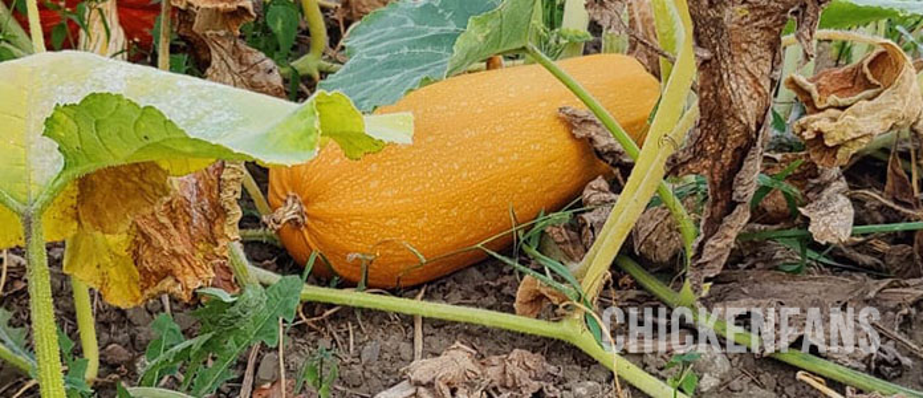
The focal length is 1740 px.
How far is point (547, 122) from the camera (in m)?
1.37
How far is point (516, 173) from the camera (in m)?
1.35
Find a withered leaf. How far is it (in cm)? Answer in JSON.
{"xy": [147, 232], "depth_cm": 112.3}
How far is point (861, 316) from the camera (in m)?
1.29
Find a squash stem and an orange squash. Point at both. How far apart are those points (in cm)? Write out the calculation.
Squash stem: at (623, 142), depth ~ 127.6 cm
Orange squash: at (458, 171), depth ~ 133.4 cm
Gap in the image plane ~ 12.4 cm
Depth gap = 133.4 - 127.6 = 5.8 cm
Total distance = sqrt(gap in the image plane**2 + depth gap**2) = sqrt(12.4**2 + 5.8**2) = 13.7 cm
